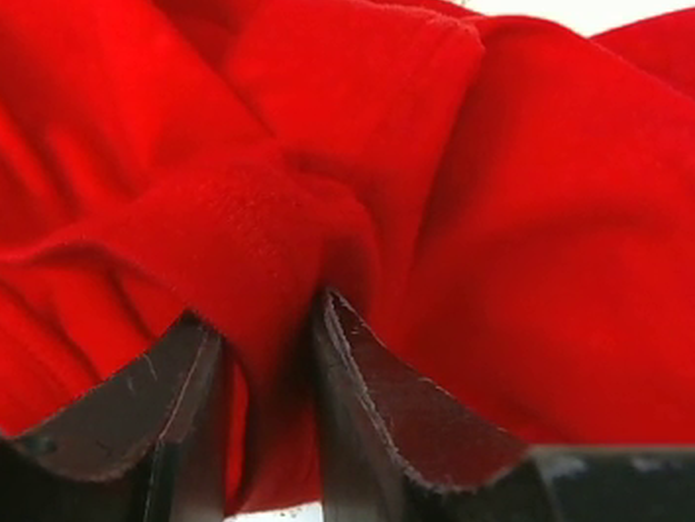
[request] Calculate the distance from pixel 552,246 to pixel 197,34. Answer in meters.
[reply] 0.104 m.
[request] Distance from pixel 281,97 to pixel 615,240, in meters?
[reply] 0.085 m.
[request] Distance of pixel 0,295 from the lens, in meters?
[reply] 0.203 m.
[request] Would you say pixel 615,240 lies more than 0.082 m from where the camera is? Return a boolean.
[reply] True
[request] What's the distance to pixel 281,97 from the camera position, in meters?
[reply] 0.182 m.
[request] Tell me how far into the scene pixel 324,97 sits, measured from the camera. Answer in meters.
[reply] 0.179 m.
